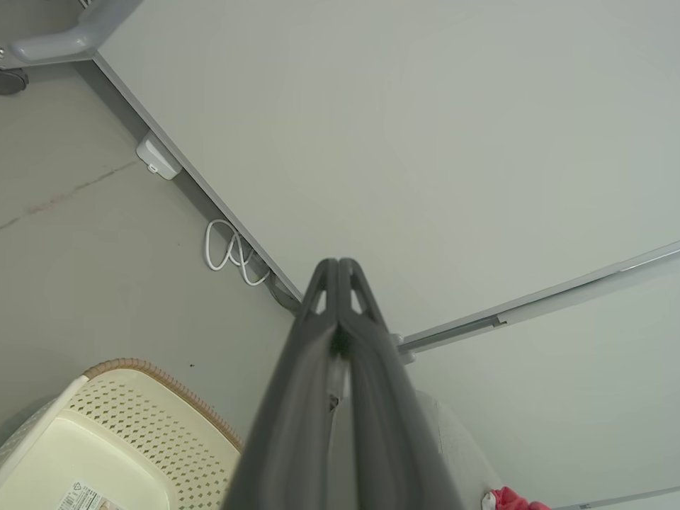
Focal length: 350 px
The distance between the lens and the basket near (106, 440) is 460 millimetres.
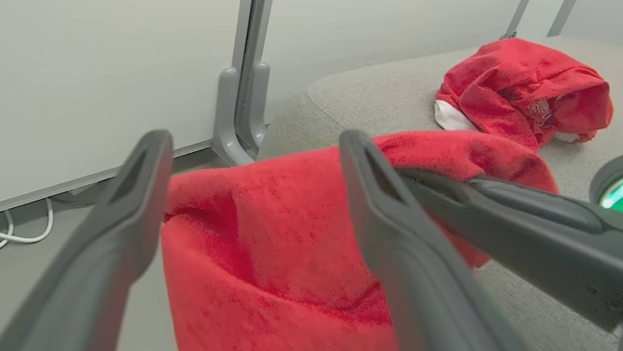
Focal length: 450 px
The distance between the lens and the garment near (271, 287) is 152 millimetres.
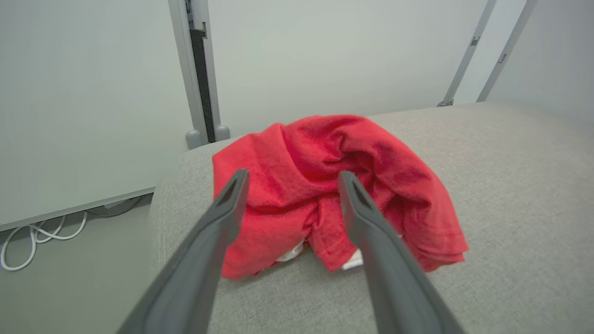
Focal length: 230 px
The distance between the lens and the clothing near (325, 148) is 177 millimetres.
